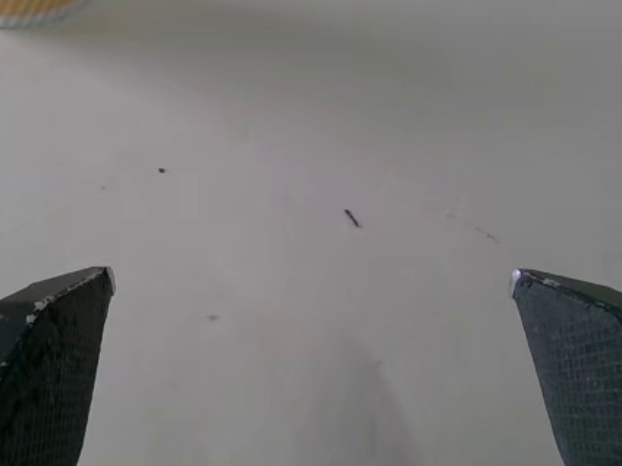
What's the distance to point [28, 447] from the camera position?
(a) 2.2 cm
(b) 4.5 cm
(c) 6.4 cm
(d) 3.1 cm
c
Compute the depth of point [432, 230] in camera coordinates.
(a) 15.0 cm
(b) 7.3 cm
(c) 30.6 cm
a
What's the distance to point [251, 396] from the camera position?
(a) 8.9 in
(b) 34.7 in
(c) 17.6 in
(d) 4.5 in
d
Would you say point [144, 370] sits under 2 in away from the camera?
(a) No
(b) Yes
a
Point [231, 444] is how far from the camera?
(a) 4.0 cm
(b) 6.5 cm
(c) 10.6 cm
c
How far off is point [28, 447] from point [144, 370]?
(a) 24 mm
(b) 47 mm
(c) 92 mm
b
